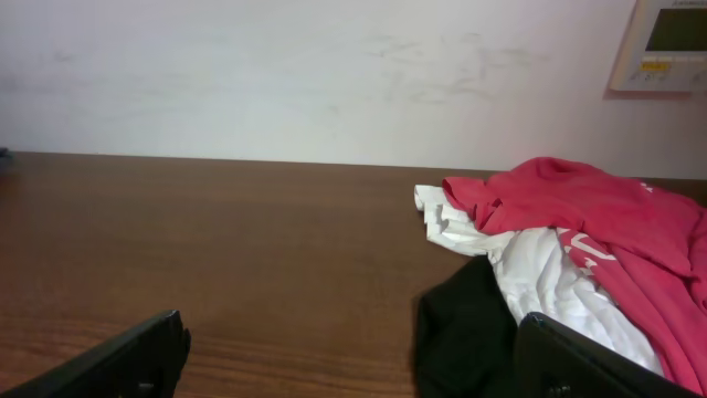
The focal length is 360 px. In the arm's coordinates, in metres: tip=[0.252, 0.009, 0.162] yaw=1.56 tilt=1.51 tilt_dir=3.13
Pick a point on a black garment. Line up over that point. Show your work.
Black garment: pixel (467, 327)
Where the gripper would land: below the image
Gap right in the image: about 0.095 m
Gap up in the image: about 0.139 m
Image right, in the arm's axes = (cos(yaw), sin(yaw)) = (cos(1.56), sin(1.56)) = (0.011, 1.000)
Image up, in the arm's axes = (-sin(yaw), cos(yaw)) = (-1.000, 0.011)
Move = gap right * image right + gap up * image up = 0.095 * (0.011, 1.000) + 0.139 * (-1.000, 0.011) = (-0.138, 0.097) m
Target = tip + move = (0.252, 0.009) + (-0.138, 0.097) = (0.114, 0.106) m
Distance to move = sqrt((-0.138)^2 + 0.097^2) = 0.169 m
Lined up to begin with (within 0.02 m)? 0.169 >= 0.02, so no
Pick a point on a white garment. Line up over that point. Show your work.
White garment: pixel (546, 286)
Where the gripper would land: below the image
Gap right in the image: about 0.177 m
Gap up in the image: about 0.183 m
Image right, in the arm's axes = (cos(yaw), sin(yaw)) = (cos(1.56), sin(1.56)) = (0.011, 1.000)
Image up, in the arm's axes = (-sin(yaw), cos(yaw)) = (-1.000, 0.011)
Move = gap right * image right + gap up * image up = 0.177 * (0.011, 1.000) + 0.183 * (-1.000, 0.011) = (-0.181, 0.179) m
Target = tip + move = (0.252, 0.009) + (-0.181, 0.179) = (0.071, 0.188) m
Distance to move = sqrt((-0.181)^2 + 0.179^2) = 0.255 m
Lined up to begin with (within 0.02 m)? 0.255 >= 0.02, so no
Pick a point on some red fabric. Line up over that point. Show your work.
Red fabric: pixel (632, 227)
Where the gripper would land: below the image
Gap right in the image: about 0.294 m
Gap up in the image: about 0.249 m
Image right, in the arm's axes = (cos(yaw), sin(yaw)) = (cos(1.56), sin(1.56)) = (0.011, 1.000)
Image up, in the arm's axes = (-sin(yaw), cos(yaw)) = (-1.000, 0.011)
Move = gap right * image right + gap up * image up = 0.294 * (0.011, 1.000) + 0.249 * (-1.000, 0.011) = (-0.246, 0.297) m
Target = tip + move = (0.252, 0.009) + (-0.246, 0.297) = (0.006, 0.306) m
Distance to move = sqrt((-0.246)^2 + 0.297^2) = 0.386 m
Lined up to begin with (within 0.02 m)? 0.386 >= 0.02, so no
